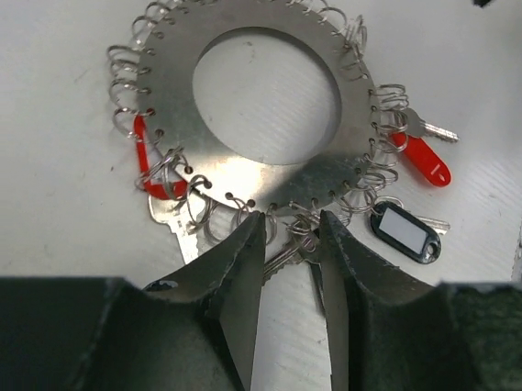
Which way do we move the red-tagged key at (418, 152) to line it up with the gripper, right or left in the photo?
Left.

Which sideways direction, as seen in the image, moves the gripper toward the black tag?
Right.

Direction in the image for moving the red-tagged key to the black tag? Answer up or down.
Down.

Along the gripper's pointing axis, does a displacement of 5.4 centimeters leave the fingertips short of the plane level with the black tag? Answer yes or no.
No.

